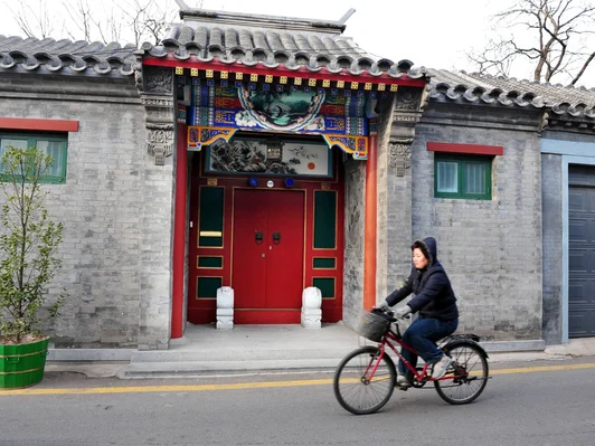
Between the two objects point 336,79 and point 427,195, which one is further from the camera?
point 427,195

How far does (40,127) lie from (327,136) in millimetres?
4011

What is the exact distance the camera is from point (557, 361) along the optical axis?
667 centimetres

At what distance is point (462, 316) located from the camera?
23.3ft

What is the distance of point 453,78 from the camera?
898 cm

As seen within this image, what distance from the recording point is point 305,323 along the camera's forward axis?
7.79 metres

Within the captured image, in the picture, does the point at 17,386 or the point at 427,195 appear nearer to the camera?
the point at 17,386

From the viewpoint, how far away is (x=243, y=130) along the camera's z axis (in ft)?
22.1

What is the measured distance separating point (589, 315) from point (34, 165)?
8.75m

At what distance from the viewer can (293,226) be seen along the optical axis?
8.29 meters

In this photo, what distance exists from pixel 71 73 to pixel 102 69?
49cm

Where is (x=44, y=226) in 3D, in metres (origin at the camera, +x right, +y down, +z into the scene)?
(-3.47, 0.05, 6.25)

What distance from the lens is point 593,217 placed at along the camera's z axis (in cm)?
797

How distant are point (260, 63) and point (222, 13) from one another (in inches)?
175

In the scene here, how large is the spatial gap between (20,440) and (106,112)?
4.27 meters

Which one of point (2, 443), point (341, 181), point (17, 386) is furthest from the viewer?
point (341, 181)

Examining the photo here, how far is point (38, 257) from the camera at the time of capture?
6.21 meters

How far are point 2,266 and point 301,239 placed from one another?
4625mm

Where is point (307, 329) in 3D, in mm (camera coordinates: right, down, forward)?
(158, 1783, 7722)

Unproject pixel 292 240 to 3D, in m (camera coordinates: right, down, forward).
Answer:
(-0.09, 0.32, 8.29)

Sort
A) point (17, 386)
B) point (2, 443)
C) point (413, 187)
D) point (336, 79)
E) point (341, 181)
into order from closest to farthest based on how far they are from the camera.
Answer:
point (2, 443) → point (17, 386) → point (336, 79) → point (413, 187) → point (341, 181)

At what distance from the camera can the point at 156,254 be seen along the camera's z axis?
615 centimetres

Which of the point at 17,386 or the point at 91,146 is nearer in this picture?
the point at 17,386
